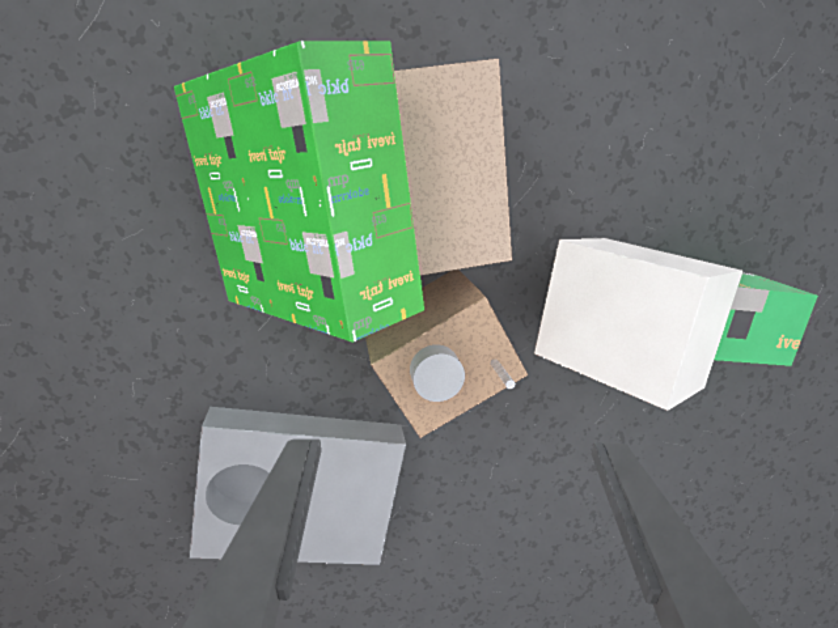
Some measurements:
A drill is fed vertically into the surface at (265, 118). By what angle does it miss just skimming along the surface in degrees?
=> 35
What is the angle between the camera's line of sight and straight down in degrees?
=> 21
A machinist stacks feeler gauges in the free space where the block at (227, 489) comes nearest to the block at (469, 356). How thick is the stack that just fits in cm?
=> 2.5
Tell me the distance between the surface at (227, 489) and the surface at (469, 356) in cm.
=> 17.0
